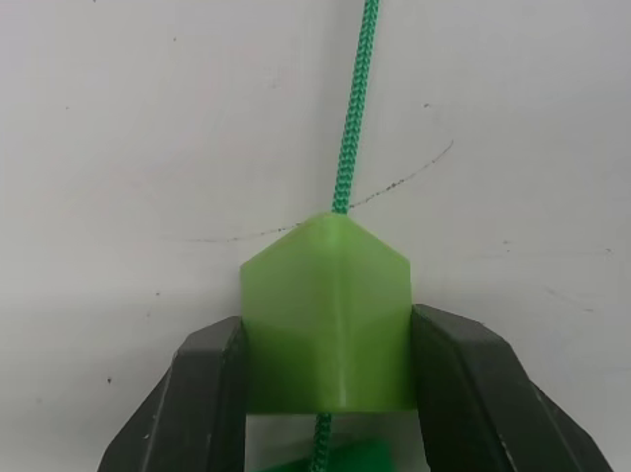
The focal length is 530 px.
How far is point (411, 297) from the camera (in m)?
0.095
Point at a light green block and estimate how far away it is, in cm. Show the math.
Pixel: (327, 295)
Opposite edges: (324, 214), (329, 410)
Span in pixels = sqrt((329 - 324)**2 + (410 - 214)**2) = 196 px
Actual span ~ 3.2 cm
Depth = focal length * actual span / span in pixels = 530 * 3.2 / 196 = 8.7 cm
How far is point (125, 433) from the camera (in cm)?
6.8
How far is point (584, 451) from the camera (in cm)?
6.2
